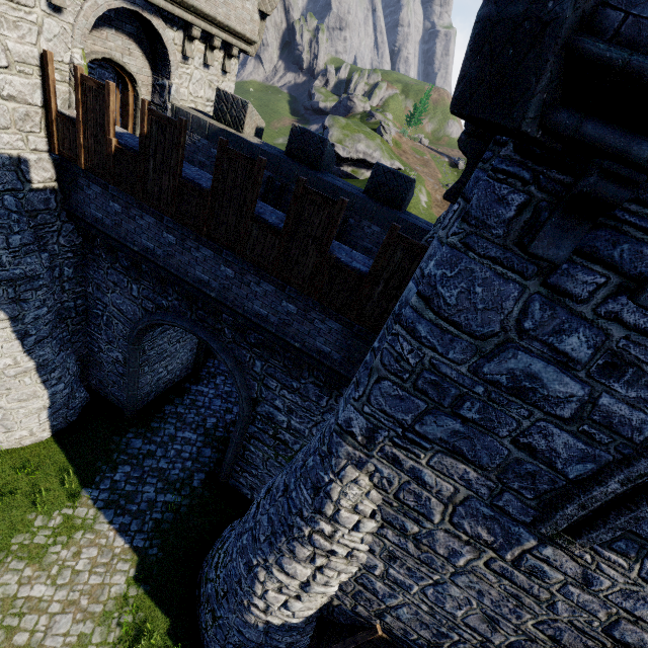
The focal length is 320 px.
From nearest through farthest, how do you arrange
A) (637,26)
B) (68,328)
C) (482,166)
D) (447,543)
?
1. (637,26)
2. (482,166)
3. (447,543)
4. (68,328)

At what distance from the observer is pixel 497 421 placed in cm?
402

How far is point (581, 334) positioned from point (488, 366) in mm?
933

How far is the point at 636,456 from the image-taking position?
3.52 m

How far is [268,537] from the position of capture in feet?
22.5

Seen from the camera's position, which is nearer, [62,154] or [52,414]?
[62,154]

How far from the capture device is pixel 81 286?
11562 millimetres

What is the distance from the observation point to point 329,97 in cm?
7319

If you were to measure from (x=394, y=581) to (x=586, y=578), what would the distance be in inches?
125

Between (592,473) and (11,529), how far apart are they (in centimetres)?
1492

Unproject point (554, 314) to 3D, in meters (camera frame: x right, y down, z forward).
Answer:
(2.35, -0.10, 3.30)

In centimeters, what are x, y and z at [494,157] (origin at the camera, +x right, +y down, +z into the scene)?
(164, -160, 311)

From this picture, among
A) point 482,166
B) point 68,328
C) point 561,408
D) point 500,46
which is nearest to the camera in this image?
point 500,46

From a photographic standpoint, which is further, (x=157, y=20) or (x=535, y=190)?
(x=157, y=20)

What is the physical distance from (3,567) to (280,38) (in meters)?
105

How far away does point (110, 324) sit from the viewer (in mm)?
11977

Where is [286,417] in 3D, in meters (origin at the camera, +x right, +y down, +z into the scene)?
(-1.21, 2.99, 10.35)

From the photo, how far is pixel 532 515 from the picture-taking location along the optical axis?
14.4ft

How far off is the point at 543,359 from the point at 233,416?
585 inches

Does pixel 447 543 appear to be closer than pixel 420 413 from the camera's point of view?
No

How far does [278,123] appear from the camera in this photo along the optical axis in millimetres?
71375

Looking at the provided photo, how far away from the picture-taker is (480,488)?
4.53 metres

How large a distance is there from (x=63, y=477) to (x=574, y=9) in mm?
16178
